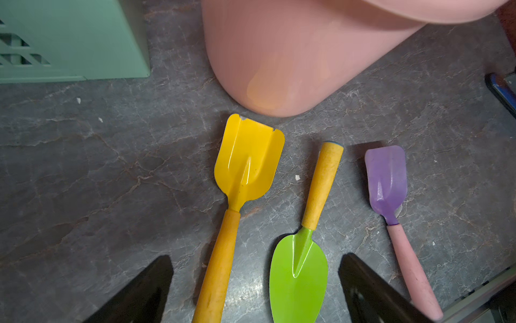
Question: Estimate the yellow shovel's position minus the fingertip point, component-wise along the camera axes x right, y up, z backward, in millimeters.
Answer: (-5, 65, -123)

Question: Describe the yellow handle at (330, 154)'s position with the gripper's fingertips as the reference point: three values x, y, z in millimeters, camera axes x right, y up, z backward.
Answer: (89, 57, -121)

